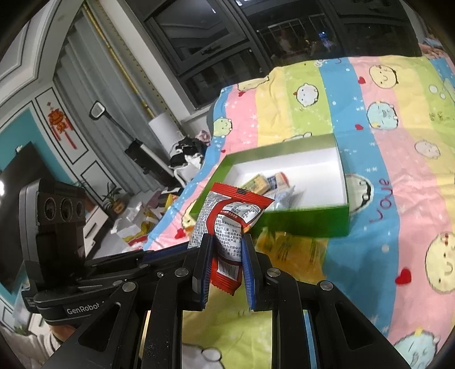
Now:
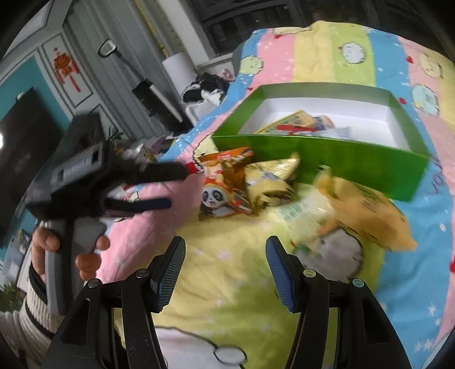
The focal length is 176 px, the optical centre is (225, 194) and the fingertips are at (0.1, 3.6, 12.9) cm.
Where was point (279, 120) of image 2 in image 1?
[244, 184]
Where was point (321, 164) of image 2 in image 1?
[262, 228]
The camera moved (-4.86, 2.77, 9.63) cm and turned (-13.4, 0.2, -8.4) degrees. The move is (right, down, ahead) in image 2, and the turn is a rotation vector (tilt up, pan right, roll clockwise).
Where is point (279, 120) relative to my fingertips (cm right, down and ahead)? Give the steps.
In image 1: (244, 184)
Lens distortion: too large to triangulate
Depth by eye ≈ 26.8 cm
Right of the camera ≈ 9.0 cm
Down from the camera ≈ -12.5 cm
Offset = (right, down, depth) − fingertips = (9.0, -12.5, 26.8) − (0.1, 3.6, 12.9) = (8.9, -16.1, 13.9) cm
Between the fingers? no
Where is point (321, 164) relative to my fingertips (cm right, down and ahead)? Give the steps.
In image 1: (262, 228)
Lens distortion: too large to triangulate
Depth by eye ≈ 16.6 cm
Right of the camera ≈ 10.2 cm
Down from the camera ≈ -3.2 cm
Offset = (right, down, depth) − fingertips = (10.2, -3.2, 16.6) − (0.1, 3.6, 12.9) = (10.1, -6.8, 3.7) cm
Between the fingers? no
